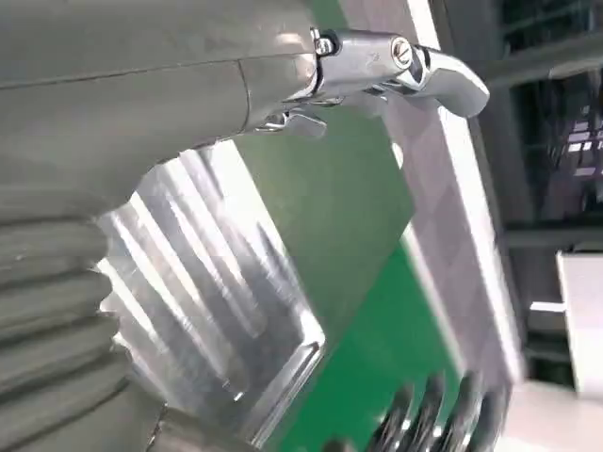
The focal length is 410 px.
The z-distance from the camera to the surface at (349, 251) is fifty-six centimetres.
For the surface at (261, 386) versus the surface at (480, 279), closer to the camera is the surface at (261, 386).
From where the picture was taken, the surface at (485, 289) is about two hundred fifty-three centimetres away.
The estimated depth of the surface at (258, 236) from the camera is thirty-six centimetres.
